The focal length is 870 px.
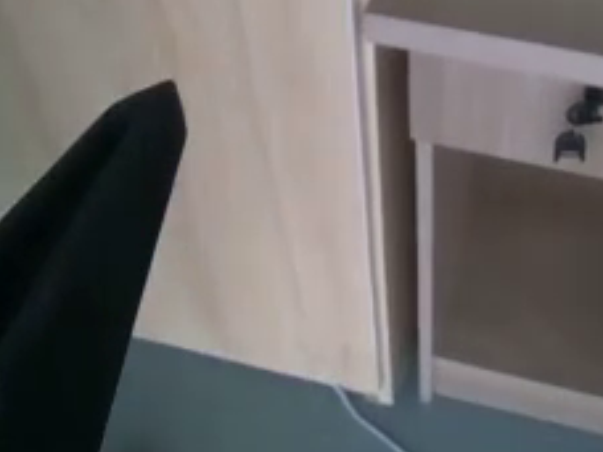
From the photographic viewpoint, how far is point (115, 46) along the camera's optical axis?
661 millimetres

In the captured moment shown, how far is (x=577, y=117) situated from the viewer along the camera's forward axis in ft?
1.81

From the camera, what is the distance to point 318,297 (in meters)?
0.85

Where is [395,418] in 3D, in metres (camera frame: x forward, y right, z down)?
(1.033, 0.113, 0.225)

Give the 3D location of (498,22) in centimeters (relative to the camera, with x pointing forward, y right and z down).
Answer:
(54.2, 12.7, -13.0)

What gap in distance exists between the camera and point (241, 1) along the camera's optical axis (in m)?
0.58

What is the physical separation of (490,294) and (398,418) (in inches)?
7.20

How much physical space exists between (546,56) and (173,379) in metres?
0.69

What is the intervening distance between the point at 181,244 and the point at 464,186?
0.28m

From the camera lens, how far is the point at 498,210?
1034mm

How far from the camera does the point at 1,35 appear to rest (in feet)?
2.28

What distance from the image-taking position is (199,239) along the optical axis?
2.749 ft

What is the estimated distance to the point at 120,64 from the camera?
675 millimetres

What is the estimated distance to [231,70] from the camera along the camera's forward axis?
2.100 ft

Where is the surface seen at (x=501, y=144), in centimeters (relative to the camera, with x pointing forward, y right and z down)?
(62.0, 14.6, -5.8)

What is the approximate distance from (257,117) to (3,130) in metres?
0.26
